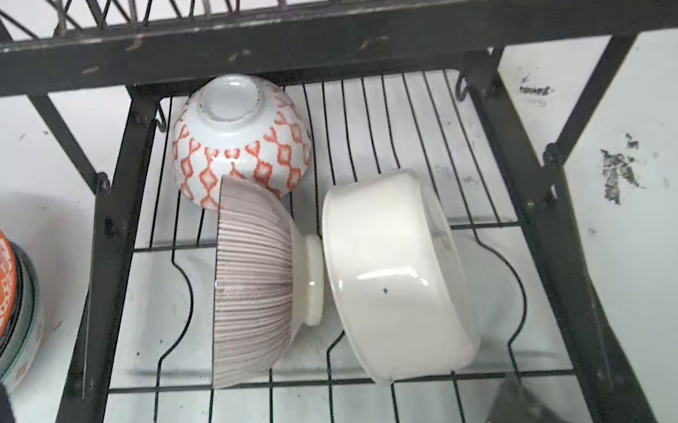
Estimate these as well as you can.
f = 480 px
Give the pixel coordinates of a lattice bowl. <241, 140>
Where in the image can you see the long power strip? No long power strip in this image.
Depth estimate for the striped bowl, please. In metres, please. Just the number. 0.245
